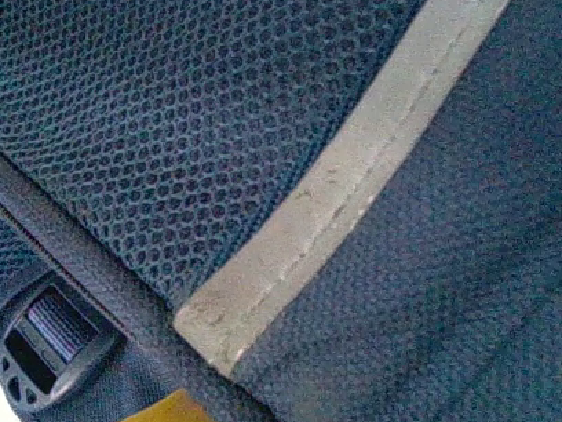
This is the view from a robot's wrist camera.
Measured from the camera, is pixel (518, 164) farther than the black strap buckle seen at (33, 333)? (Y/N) N
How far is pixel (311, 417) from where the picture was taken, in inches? Depth: 2.5 in.
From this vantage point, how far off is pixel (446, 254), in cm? Pixel (446, 254) sits about 6.7 cm away.
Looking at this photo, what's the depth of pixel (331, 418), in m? It's 0.064 m away.
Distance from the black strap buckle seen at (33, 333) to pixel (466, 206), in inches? About 5.7 in.
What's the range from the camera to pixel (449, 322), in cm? 6.6 cm from the camera.
